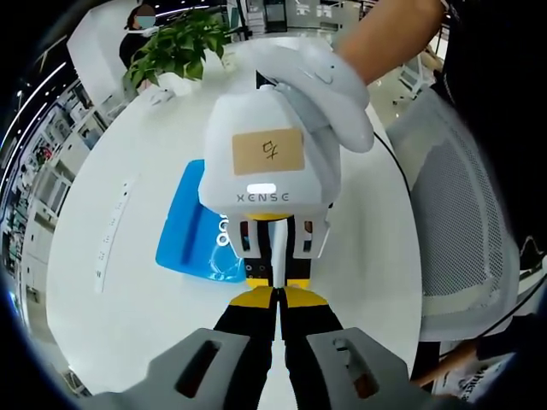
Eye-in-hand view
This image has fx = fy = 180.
> Would you say the spot at column 194, row 247 is behind the spot at column 238, row 202, depth-wise, from the camera's view? Write 1 for yes and 0 for no.
1
> Depth check: is the spot at column 302, row 165 in front of the spot at column 169, row 245 from the camera's point of view? Write 1 for yes and 0 for no.
1
> How far back from the lens is the spot at column 284, row 189? Use meters.
0.064m
> How much distance separates the camera from the spot at column 163, row 186? Use meters.
0.310m
